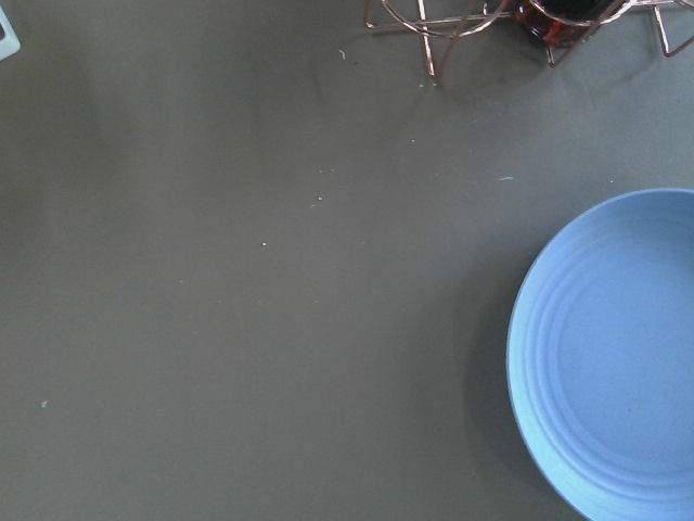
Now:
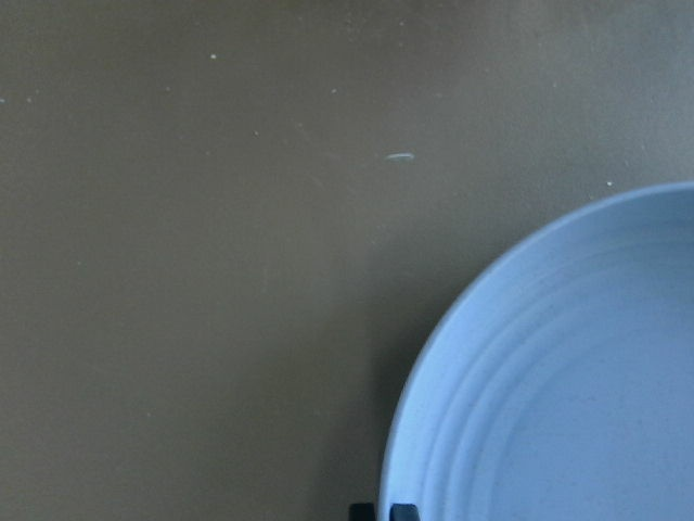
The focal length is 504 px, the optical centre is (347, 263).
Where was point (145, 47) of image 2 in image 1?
[380, 139]
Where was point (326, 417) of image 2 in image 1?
[485, 307]
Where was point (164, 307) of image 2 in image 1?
[403, 260]
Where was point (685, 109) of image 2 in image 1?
[647, 141]
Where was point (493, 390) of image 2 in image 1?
[565, 287]
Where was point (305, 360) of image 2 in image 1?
[471, 281]
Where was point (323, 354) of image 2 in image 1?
[480, 277]
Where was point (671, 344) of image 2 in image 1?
[652, 259]
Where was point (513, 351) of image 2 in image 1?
[572, 268]
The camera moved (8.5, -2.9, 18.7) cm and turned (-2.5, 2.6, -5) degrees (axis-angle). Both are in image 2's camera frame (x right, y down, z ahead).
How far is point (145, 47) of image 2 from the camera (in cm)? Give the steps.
Match in image 1: (380, 139)
Lens distortion: small
Without the rotation = (380, 139) rotated by (2.5, -2.6, 5) degrees = (369, 118)
Shift in x = 369 - 145 = 224 px
Pixels from centre = 369 - 347 = 22 px
Depth = (focal length * move right - pixels from centre * move ahead) / shift = (504 * 8.5 - 22 * 18.7) / 224 = (4284 - 411.4) / 224 = 3872.6 / 224 = 17.3 cm
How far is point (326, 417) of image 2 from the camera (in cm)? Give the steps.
Match in image 1: (485, 307)
Lens distortion: small
Without the rotation = (485, 307) rotated by (2.5, -2.6, 5) degrees = (457, 295)
Shift in x = 457 - 326 = 131 px
Pixels from centre = 457 - 347 = 110 px
Depth = (focal length * move right - pixels from centre * move ahead) / shift = (504 * 8.5 - 110 * 18.7) / 131 = (4284 - 2057) / 131 = 2227 / 131 = 17.0 cm
